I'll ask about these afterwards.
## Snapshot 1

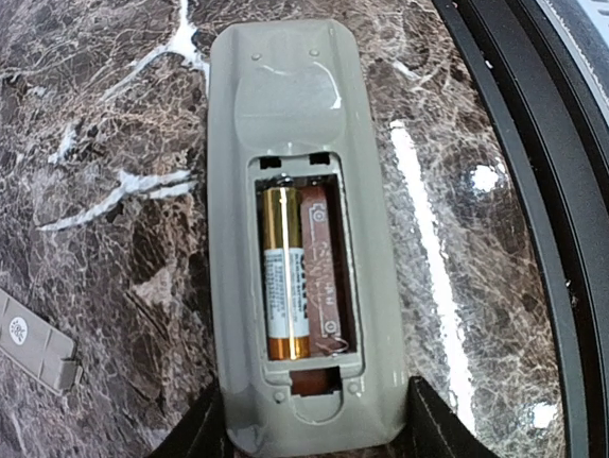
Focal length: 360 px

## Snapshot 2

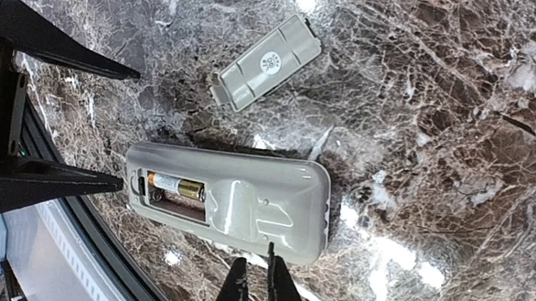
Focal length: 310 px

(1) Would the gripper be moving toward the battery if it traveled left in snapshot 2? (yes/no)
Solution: Yes.
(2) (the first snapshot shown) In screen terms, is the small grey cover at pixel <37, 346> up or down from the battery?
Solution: Down.
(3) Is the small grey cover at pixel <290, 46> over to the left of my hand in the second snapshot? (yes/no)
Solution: No.
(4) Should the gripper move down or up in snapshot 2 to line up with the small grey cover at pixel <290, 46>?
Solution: Up.
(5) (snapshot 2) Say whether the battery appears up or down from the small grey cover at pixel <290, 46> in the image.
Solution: Down.
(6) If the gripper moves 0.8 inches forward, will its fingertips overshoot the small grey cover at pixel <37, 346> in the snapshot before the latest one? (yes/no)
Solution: Yes.
